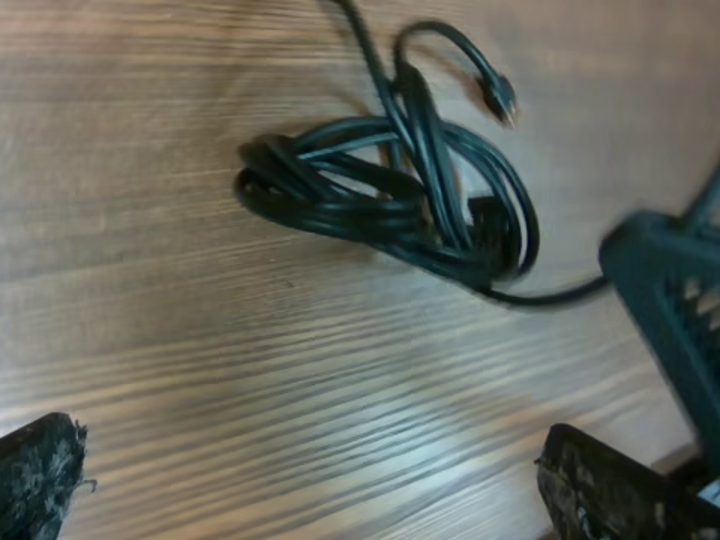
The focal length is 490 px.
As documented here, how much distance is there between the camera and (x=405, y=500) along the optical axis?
12.04 inches

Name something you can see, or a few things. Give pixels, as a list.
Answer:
- cables (398, 188)

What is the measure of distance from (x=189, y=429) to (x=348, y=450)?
94 millimetres

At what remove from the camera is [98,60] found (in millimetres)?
181

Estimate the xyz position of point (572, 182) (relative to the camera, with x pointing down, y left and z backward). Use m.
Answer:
(-0.059, -0.141, -0.339)

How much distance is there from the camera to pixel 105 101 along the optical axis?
0.185 metres

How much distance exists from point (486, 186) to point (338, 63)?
0.386ft

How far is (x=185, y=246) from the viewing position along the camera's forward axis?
210mm

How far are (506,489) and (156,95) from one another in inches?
13.26

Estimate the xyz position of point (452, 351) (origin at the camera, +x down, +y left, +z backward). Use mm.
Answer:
(50, -56, -305)

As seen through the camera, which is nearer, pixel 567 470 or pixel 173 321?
pixel 567 470

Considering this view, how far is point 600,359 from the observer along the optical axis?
389 mm

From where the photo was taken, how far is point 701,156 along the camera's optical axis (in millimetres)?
416

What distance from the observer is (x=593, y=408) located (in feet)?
1.296

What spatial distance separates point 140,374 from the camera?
208mm

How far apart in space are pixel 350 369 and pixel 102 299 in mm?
132

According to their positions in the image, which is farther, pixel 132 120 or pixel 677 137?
pixel 677 137

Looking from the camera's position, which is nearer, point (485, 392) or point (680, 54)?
point (485, 392)
